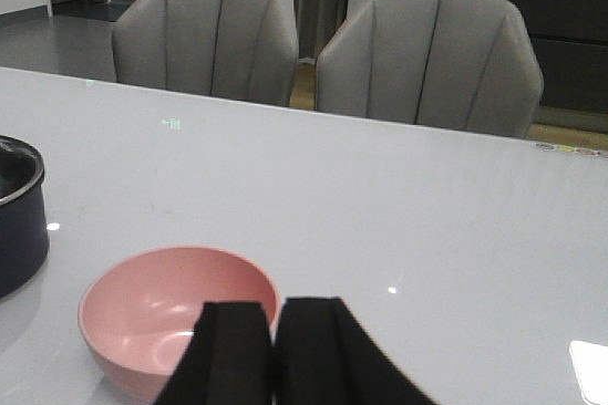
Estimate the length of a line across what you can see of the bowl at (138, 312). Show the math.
True size ≈ 13.3 cm
Edge pixels: (93, 356), (251, 263)
Apparent size = √((251 - 93)² + (356 - 263)²) = 183 px
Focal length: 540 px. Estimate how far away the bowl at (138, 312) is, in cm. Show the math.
Depth = focal length × true size / apparent size = 540 × 13.3 / 183 = 39.2 cm
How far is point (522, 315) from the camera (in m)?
0.472
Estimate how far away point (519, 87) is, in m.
1.128
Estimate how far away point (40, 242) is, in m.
0.471
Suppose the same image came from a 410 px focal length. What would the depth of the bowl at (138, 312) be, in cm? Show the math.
Depth = focal length × true size / apparent size = 410 × 13.3 / 183 = 29.8 cm
